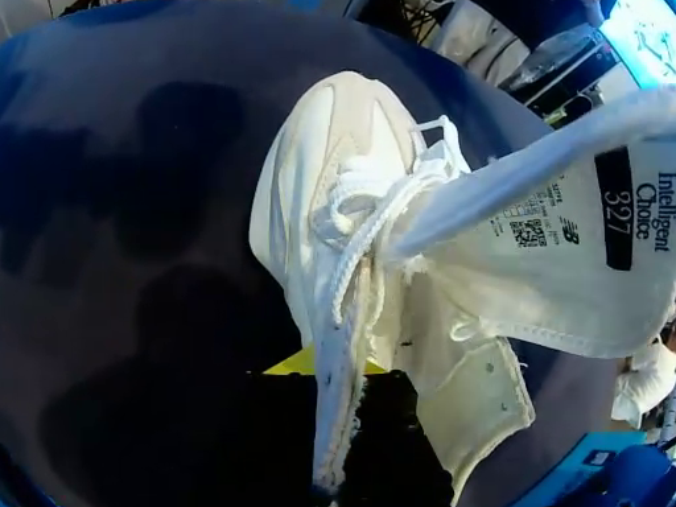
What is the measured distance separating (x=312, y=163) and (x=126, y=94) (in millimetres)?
206

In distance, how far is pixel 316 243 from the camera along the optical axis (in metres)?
0.09

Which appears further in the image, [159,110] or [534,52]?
[534,52]

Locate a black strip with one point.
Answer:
(617, 209)

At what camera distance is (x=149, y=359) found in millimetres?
131

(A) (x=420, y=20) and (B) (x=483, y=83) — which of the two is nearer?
(B) (x=483, y=83)

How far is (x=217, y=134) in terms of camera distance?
17.9cm

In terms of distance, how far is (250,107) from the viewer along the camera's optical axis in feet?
0.64

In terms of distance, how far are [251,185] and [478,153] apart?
25.5 centimetres

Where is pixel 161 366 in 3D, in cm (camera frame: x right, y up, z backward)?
(-10.4, -6.9, -13.3)

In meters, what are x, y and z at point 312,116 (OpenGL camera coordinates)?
(-0.010, 0.057, -0.107)

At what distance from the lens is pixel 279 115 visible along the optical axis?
0.20m

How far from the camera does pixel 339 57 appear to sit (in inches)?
9.66

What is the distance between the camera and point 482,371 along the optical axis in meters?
0.07

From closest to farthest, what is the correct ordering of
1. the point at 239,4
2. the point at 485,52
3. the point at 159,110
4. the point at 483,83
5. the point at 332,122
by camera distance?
the point at 332,122 → the point at 159,110 → the point at 239,4 → the point at 483,83 → the point at 485,52

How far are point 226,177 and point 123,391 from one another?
0.16 meters

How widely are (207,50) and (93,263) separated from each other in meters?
0.21

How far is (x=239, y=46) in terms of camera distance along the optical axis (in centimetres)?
20.6
